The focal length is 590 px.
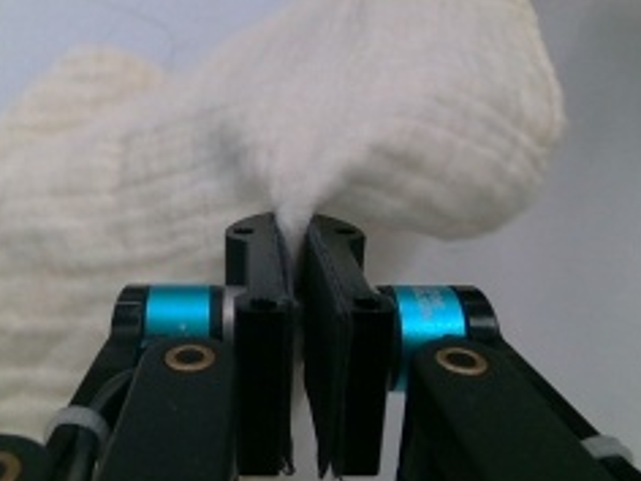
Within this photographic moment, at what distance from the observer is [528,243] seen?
8.04 inches

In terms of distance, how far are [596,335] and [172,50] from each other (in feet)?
0.617

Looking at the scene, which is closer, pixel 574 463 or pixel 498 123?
pixel 574 463

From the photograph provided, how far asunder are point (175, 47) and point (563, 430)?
22.5cm

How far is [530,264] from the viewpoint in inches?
7.86

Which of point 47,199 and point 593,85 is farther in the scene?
point 593,85

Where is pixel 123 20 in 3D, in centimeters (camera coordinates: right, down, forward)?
(-8.8, -9.8, 25.1)

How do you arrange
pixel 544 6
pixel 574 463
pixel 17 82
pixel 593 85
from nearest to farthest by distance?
pixel 574 463
pixel 17 82
pixel 593 85
pixel 544 6

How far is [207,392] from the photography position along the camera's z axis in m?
0.065

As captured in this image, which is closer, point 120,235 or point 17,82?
point 120,235

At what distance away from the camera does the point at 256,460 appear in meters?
0.082

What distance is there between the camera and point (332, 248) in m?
0.098

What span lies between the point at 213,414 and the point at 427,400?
0.024 metres

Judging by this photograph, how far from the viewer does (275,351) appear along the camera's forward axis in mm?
80

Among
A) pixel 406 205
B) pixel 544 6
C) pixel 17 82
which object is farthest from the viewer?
pixel 544 6

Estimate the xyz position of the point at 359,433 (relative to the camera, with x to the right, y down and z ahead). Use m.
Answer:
(0.005, 0.027, 0.083)

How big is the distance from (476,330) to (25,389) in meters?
0.125

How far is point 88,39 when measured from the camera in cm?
24.2

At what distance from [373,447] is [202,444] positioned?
3.4 centimetres

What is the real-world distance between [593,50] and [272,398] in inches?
9.55

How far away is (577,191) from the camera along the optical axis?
219 millimetres

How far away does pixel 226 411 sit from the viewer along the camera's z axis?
62mm

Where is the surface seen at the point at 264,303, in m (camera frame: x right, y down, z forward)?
(-0.008, 0.009, 0.082)
